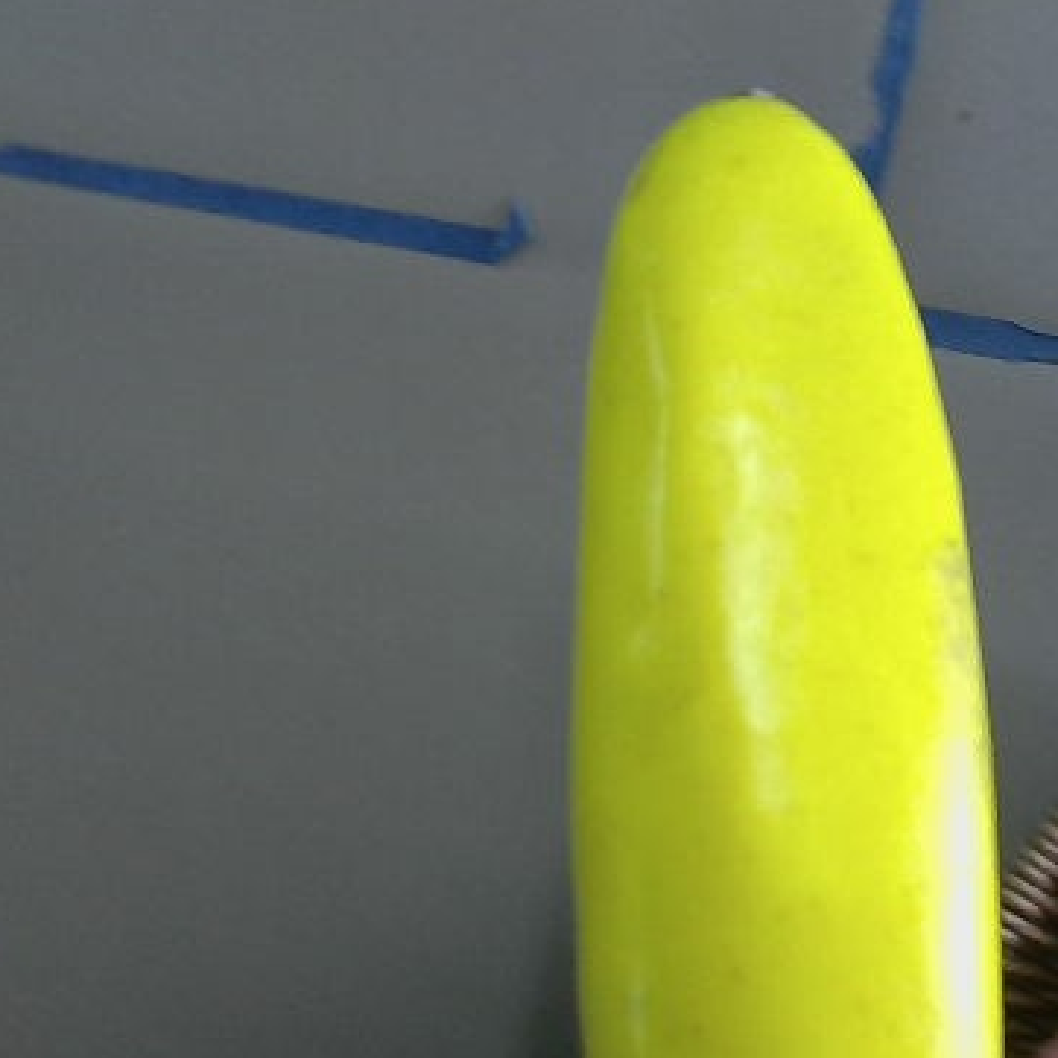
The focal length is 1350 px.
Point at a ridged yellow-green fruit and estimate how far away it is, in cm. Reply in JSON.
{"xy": [787, 843], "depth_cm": 11.4}
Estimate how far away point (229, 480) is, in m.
0.38
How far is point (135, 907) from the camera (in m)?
0.36
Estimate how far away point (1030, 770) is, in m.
0.32
